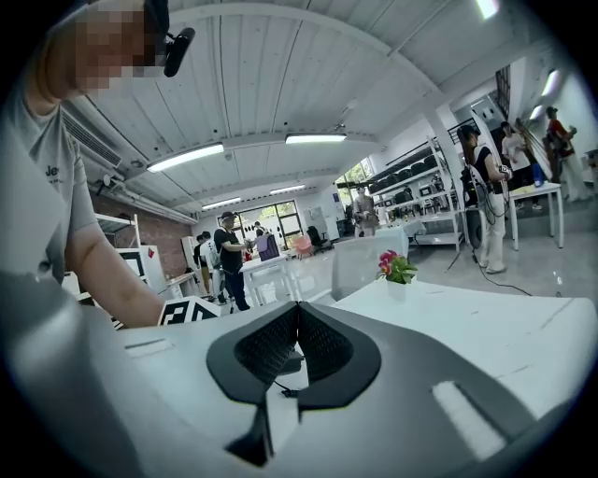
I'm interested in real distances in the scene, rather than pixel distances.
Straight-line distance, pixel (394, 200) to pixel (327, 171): 2.6 m.
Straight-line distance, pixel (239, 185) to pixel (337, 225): 3.7 m.
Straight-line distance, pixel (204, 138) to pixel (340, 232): 4.9 m.
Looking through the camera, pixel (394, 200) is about 2.8 m away.
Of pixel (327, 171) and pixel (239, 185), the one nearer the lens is pixel (239, 185).
